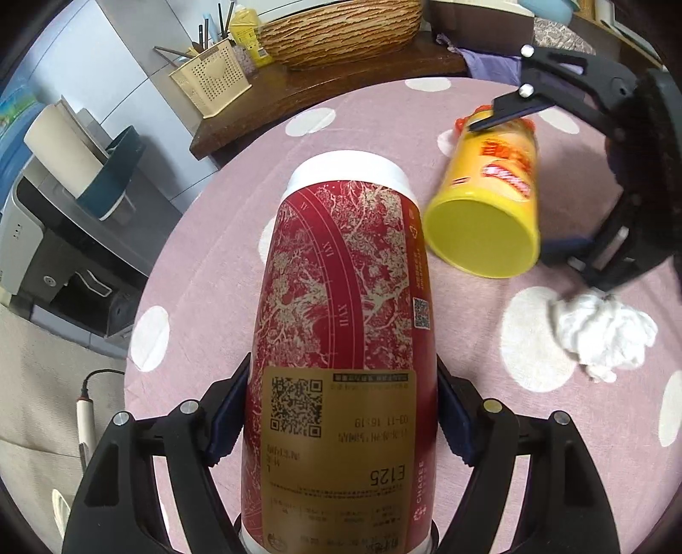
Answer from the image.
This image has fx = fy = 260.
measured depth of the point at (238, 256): 21.9 cm
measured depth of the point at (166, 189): 51.6 cm
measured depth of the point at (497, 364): 13.5 cm
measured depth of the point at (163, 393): 17.9 cm
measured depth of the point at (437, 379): 9.2 cm
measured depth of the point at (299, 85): 38.2 cm
